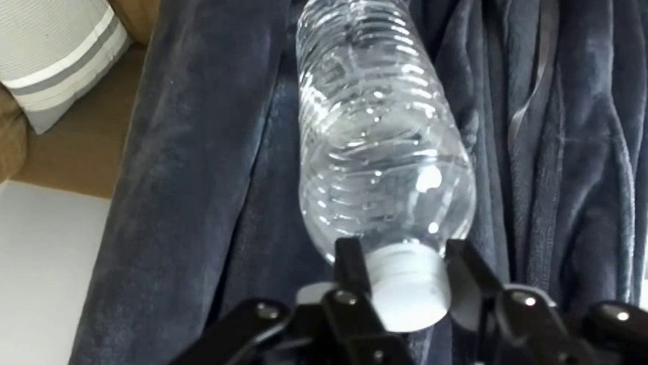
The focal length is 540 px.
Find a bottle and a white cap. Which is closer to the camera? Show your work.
Bottle: at (385, 167), depth ≈ 17.5 cm
White cap: at (408, 277), depth ≈ 15.5 cm
Comparison: 15.5 < 17.5
Closer to the camera: white cap
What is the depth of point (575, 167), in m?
0.485
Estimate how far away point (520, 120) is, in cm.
51.4
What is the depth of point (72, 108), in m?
1.283
